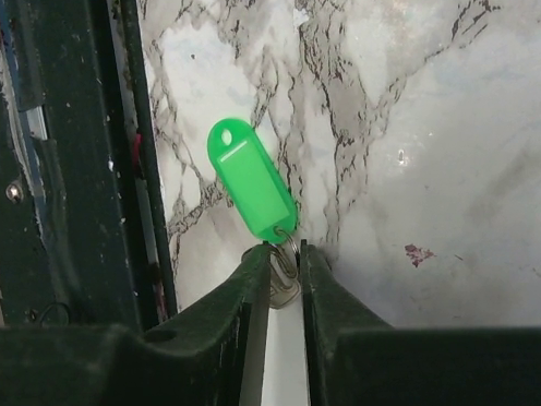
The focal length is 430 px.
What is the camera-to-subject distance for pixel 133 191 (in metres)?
0.204

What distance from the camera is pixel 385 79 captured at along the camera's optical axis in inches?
4.86

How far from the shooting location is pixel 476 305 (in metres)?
0.124

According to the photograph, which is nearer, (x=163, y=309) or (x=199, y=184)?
(x=199, y=184)

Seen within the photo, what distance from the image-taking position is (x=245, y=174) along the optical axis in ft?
0.510

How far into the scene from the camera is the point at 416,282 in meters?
0.133

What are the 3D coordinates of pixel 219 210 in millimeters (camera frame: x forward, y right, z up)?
(170, -20, -3)

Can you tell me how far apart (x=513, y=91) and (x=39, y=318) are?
26.8cm

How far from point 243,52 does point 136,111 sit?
65 millimetres

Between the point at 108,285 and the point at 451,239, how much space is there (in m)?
0.171

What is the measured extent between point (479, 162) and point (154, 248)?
0.150 metres

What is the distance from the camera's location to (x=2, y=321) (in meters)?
0.289

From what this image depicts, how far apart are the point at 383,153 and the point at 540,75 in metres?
0.046

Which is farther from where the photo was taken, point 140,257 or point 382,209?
point 140,257

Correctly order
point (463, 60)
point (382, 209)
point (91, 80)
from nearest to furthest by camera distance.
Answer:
point (463, 60)
point (382, 209)
point (91, 80)

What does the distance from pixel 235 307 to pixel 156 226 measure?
11.7 centimetres

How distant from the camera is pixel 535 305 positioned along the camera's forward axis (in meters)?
0.115

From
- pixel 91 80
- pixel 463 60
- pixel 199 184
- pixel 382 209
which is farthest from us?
pixel 91 80

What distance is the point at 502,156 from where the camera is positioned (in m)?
0.111

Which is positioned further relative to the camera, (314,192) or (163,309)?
(163,309)

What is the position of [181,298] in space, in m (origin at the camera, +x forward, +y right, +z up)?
(0.195, -0.039, -0.042)

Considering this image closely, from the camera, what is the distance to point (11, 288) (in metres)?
0.270

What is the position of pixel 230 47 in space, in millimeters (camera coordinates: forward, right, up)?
(150, -14, 54)
